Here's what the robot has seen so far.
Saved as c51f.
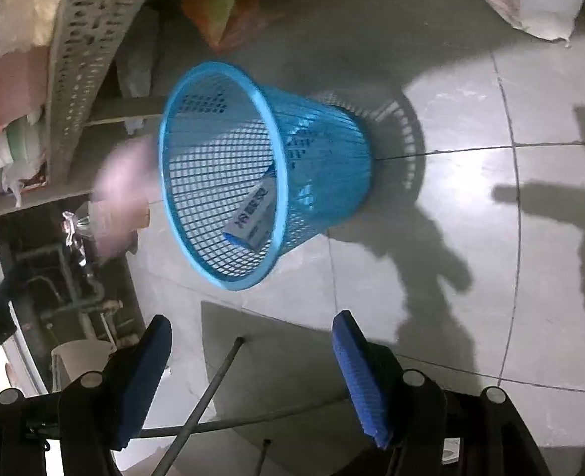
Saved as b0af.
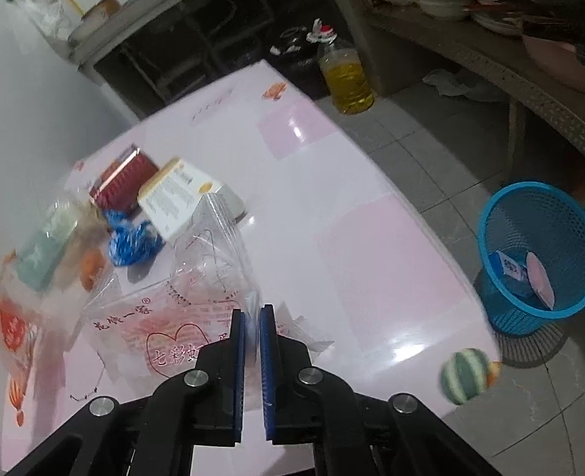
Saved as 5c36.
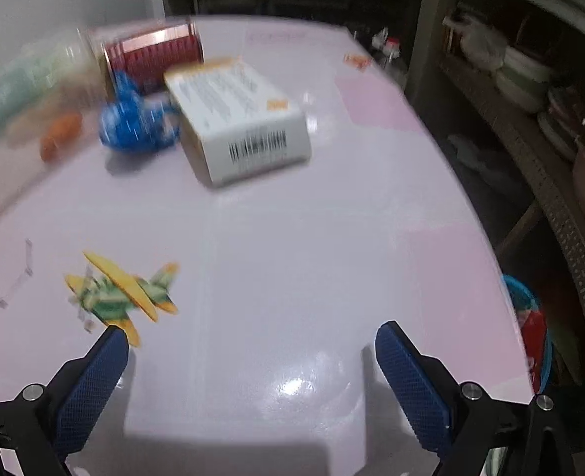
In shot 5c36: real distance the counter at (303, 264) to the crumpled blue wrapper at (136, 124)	5 inches.
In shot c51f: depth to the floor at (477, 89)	11 inches.
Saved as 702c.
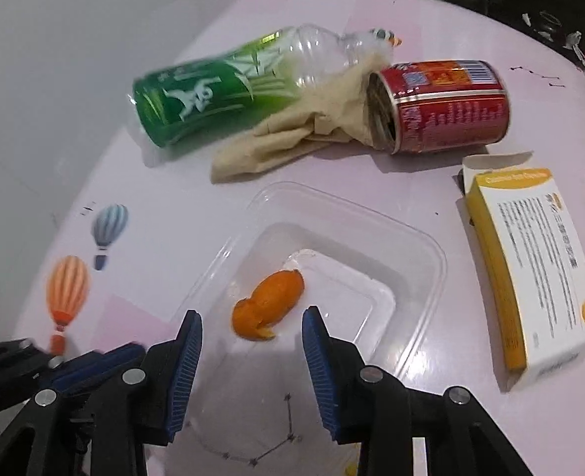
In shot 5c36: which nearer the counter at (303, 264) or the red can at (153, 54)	The counter.
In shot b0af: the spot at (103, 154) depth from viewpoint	23 inches.
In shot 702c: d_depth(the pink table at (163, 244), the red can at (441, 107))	2 inches.
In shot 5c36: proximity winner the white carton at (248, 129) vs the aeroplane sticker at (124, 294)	The aeroplane sticker.
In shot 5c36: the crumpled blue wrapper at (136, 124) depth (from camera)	7 inches.
